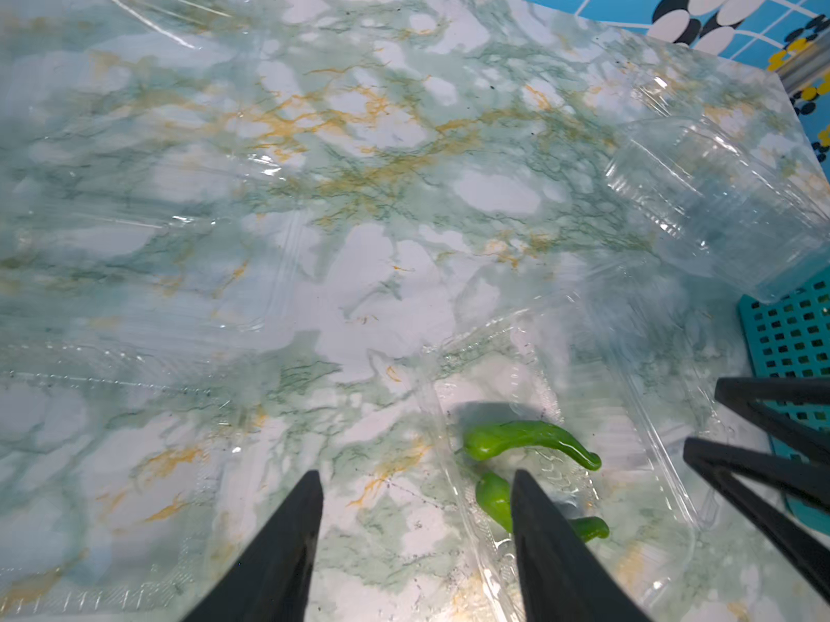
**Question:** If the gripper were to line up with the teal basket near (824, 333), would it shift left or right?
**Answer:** Right for the teal basket near (824, 333).

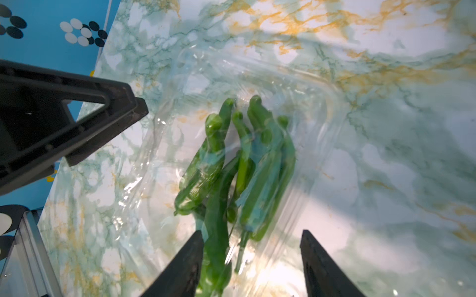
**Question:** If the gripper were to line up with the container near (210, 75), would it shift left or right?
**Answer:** Left for the container near (210, 75).

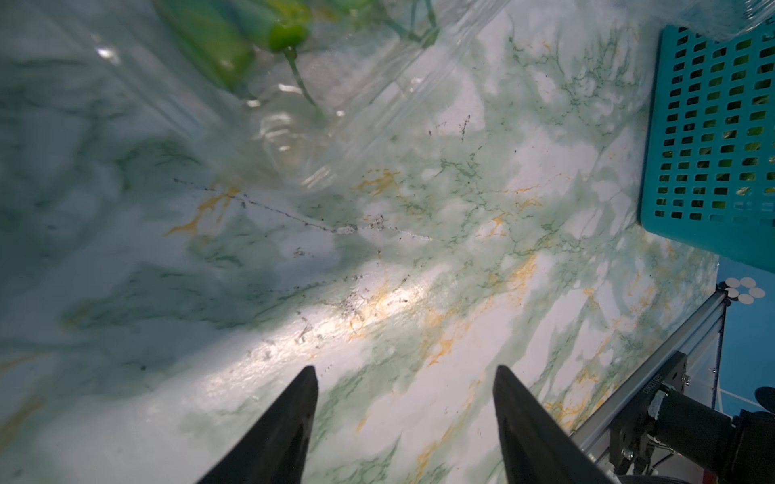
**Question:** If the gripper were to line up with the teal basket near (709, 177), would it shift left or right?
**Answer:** Right for the teal basket near (709, 177).

